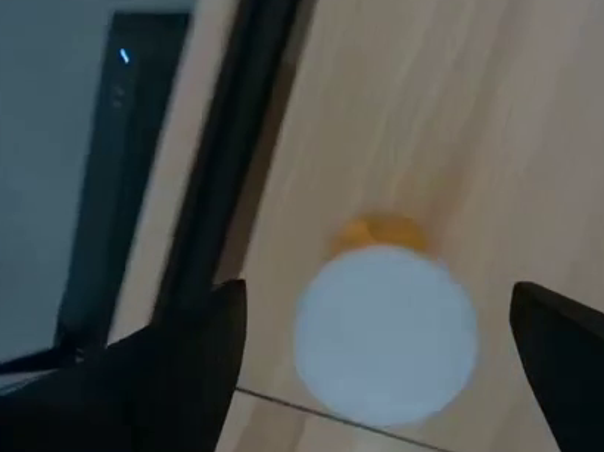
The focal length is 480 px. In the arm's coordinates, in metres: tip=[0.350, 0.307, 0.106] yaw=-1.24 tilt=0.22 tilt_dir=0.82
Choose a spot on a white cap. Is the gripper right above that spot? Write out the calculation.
White cap: pixel (385, 334)
Where the gripper would land: (391, 300)
Offset right in the image ≈ -0.001 m
Offset up in the image ≈ -0.009 m
Image right, in the arm's axes = (cos(yaw), sin(yaw)) = (cos(-1.24), sin(-1.24)) = (0.325, -0.946)
Image up, in the arm's axes = (-sin(yaw), cos(yaw)) = (0.946, 0.325)
Move = offset right × image right + offset up × image up = -0.001 × (0.325, -0.946) + (-0.009) × (0.946, 0.325) = (-0.009, -0.002) m
New position = tip + move = (0.350, 0.307) + (-0.009, -0.002) = (0.341, 0.305) m
Length of the move = √((-0.009)² + (-0.002)²) = 0.009 m
Lined up (within 0.02 m)? 0.009 < 0.02, so yes
